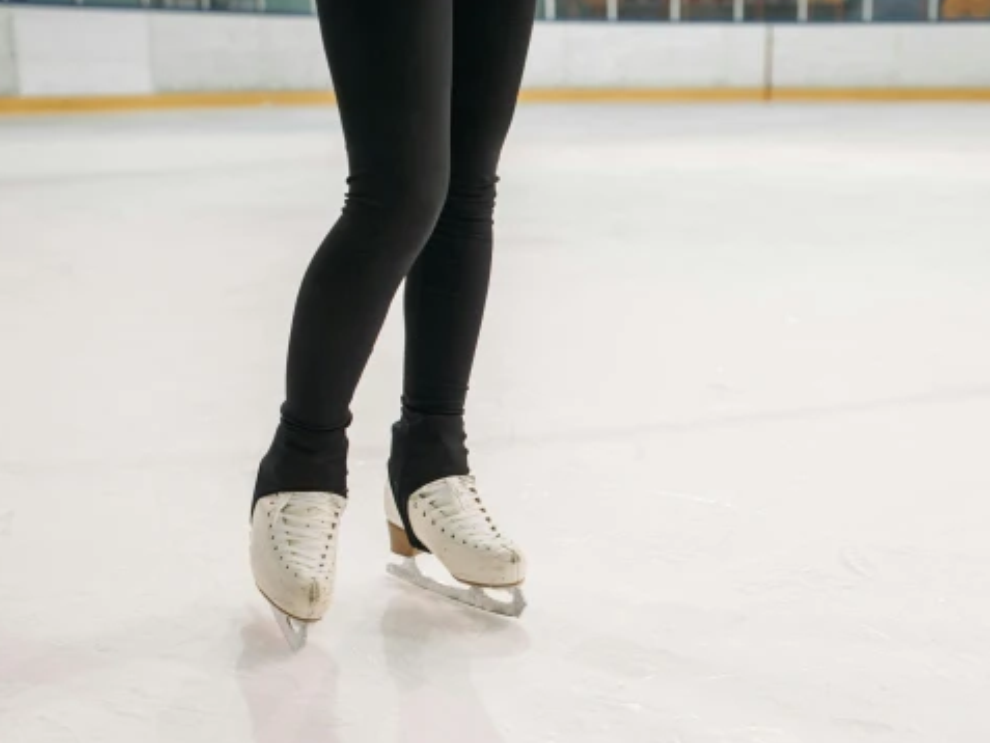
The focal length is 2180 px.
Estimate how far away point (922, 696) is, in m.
2.54
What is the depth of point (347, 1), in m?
2.38
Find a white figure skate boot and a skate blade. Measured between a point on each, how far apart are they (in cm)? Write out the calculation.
White figure skate boot: pixel (295, 557), depth ≈ 263.0 cm
Skate blade: pixel (463, 592), depth ≈ 282.1 cm
Difference across the image ≈ 19.2 cm
Depth difference = 282.1 - 263.0 = 19.1 cm
Distance = sqrt(difference across the image^2 + depth difference^2) = sqrt(19.2^2 + 19.1^2) = 27.1 cm
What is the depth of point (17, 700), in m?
2.51
